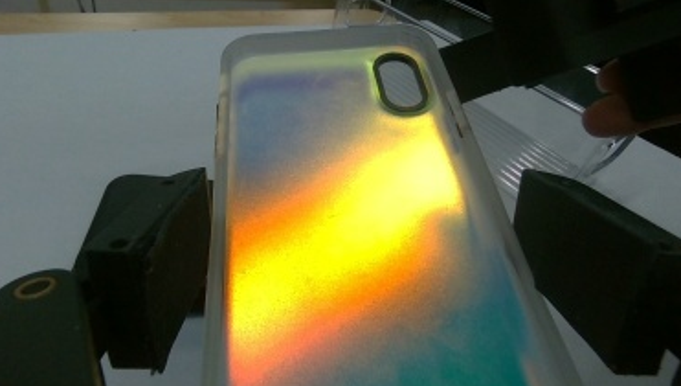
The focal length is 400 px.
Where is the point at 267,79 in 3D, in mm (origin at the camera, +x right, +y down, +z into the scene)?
(-20, -31, 108)

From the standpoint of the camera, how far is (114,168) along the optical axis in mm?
219

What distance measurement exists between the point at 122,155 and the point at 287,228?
0.612ft

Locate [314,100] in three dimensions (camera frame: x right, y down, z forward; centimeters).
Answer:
(-0.7, -2.4, 10.4)

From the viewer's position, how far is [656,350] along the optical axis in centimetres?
7.3

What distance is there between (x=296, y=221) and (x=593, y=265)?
5.9 cm

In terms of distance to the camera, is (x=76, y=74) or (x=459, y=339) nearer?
(x=459, y=339)

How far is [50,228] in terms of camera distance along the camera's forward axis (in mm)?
180

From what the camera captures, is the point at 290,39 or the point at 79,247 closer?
the point at 290,39

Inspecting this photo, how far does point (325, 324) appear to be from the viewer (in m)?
0.08

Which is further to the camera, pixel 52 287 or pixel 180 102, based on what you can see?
pixel 180 102

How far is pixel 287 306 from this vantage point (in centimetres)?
7.9

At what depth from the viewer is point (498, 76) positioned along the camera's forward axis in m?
0.16

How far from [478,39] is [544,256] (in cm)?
9.9

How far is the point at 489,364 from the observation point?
0.07m

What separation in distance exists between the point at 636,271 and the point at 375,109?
2.50 inches

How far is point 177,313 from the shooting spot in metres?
0.08

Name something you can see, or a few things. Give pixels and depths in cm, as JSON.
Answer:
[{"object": "case", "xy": [346, 243], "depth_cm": 8.5}]
